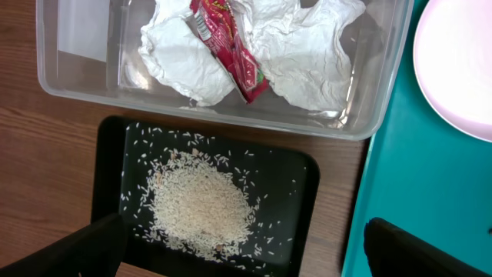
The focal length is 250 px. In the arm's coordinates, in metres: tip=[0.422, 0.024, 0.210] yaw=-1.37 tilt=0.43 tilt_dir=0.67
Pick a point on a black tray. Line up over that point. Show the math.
Black tray: at (282, 165)
Going straight down, the gripper lands at: (280, 154)
Offset right in the picture: about 0.003 m
Offset up in the picture: about -0.015 m
Picture right, in the arm's axes = (cos(yaw), sin(yaw)) = (cos(-1.37), sin(-1.37)) = (0.199, -0.980)
Picture up, in the arm's axes = (-sin(yaw), cos(yaw)) = (0.980, 0.199)
Move = offset right * picture right + offset up * picture up = 0.003 * (0.199, -0.980) + (-0.015) * (0.980, 0.199) = (-0.014, -0.006) m
Goal = tip + move = (0.422, 0.024) + (-0.014, -0.006) = (0.408, 0.018) m
Length of the move = sqrt((-0.014)^2 + (-0.006)^2) = 0.015 m
Lined up before moving (within 0.02 m)? 0.015 < 0.02, so yes
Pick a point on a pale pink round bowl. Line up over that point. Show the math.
Pale pink round bowl: at (453, 35)
Going straight down, the gripper lands at: (280, 154)
Offset right in the picture: about 0.170 m
Offset up in the picture: about 0.128 m
Picture right, in the arm's axes = (cos(yaw), sin(yaw)) = (cos(-1.37), sin(-1.37)) = (0.199, -0.980)
Picture up, in the arm's axes = (-sin(yaw), cos(yaw)) = (0.980, 0.199)
Move = offset right * picture right + offset up * picture up = 0.170 * (0.199, -0.980) + 0.128 * (0.980, 0.199) = (0.159, -0.141) m
Goal = tip + move = (0.422, 0.024) + (0.159, -0.141) = (0.581, -0.117) m
Length of the move = sqrt(0.159^2 + (-0.141)^2) = 0.213 m
Lined up before moving (within 0.02 m)? 0.213 >= 0.02, so no
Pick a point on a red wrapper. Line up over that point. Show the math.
Red wrapper: at (216, 22)
Going straight down, the gripper lands at: (280, 154)
Offset right in the picture: about -0.070 m
Offset up in the picture: about 0.145 m
Picture right, in the arm's axes = (cos(yaw), sin(yaw)) = (cos(-1.37), sin(-1.37)) = (0.199, -0.980)
Picture up, in the arm's axes = (-sin(yaw), cos(yaw)) = (0.980, 0.199)
Move = offset right * picture right + offset up * picture up = -0.070 * (0.199, -0.980) + 0.145 * (0.980, 0.199) = (0.128, 0.097) m
Goal = tip + move = (0.422, 0.024) + (0.128, 0.097) = (0.550, 0.121) m
Length of the move = sqrt(0.128^2 + 0.097^2) = 0.161 m
Lined up before moving (within 0.02 m)? 0.161 >= 0.02, so no
